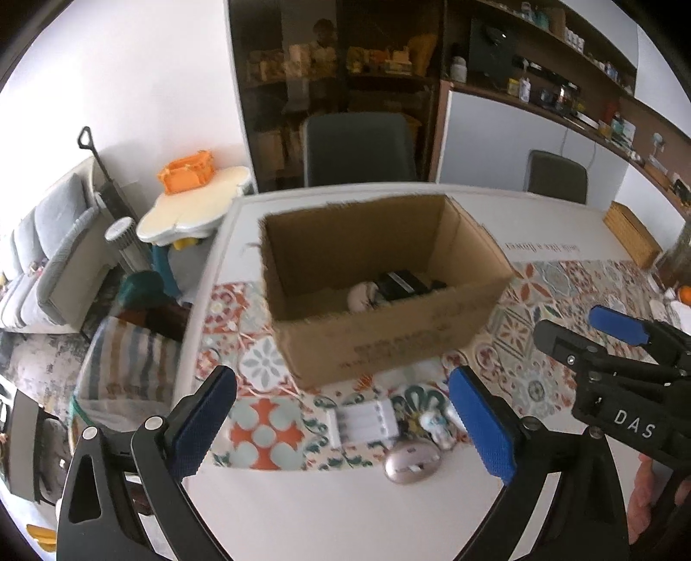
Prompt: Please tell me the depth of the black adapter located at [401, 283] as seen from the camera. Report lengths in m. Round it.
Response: About 0.32 metres from the camera.

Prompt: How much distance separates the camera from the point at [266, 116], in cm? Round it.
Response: The point at [266, 116] sits about 96 centimetres away.

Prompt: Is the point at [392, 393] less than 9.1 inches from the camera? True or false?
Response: False

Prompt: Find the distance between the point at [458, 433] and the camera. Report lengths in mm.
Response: Roughly 265 millimetres.

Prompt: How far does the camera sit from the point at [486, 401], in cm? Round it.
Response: Maybe 8 centimetres.

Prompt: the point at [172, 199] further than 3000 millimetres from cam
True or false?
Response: False

